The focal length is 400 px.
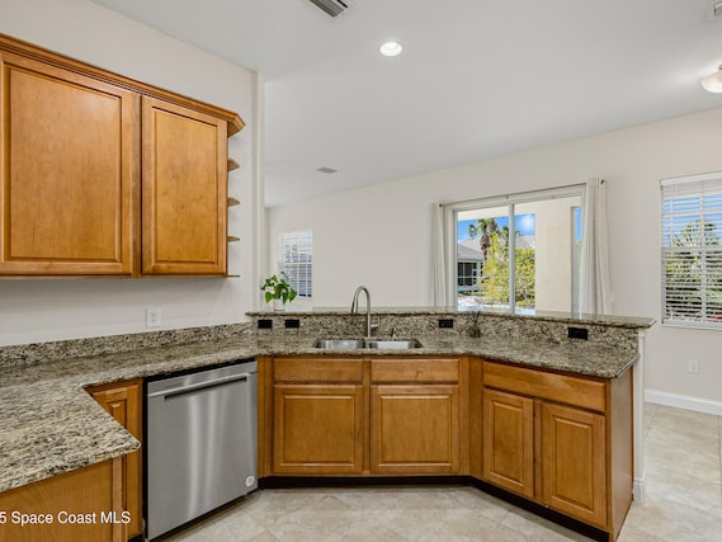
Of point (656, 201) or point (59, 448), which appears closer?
point (59, 448)

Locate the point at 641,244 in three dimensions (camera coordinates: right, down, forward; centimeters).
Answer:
(286, -27, 400)

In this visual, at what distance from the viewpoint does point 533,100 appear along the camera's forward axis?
343 cm

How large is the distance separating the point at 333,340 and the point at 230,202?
1.18 m

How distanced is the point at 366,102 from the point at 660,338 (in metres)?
3.68

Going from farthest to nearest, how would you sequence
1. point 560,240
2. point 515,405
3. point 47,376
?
point 560,240
point 515,405
point 47,376

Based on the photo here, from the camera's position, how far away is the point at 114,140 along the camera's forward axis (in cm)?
207

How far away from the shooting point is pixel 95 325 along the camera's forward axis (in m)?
2.25

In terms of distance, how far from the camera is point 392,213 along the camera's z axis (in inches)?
255

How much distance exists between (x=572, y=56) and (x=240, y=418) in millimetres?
3171

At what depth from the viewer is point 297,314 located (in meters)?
2.87

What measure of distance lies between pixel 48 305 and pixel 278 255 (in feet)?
22.9

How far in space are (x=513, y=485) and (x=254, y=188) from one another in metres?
2.54

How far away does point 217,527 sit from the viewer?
2074 mm

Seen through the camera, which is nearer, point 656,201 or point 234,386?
point 234,386

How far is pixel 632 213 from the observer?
406 centimetres

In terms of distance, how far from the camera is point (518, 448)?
2.13 m

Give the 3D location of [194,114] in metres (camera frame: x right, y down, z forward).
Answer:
(-0.98, -0.92, 2.36)

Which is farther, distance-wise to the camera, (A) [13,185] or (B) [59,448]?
(A) [13,185]

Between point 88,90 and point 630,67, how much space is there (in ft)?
11.4

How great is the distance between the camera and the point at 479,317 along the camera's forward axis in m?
2.86

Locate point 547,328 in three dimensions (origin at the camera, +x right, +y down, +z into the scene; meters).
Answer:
(1.21, 0.37, 2.56)

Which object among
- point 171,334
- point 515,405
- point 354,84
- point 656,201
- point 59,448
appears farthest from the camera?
point 656,201
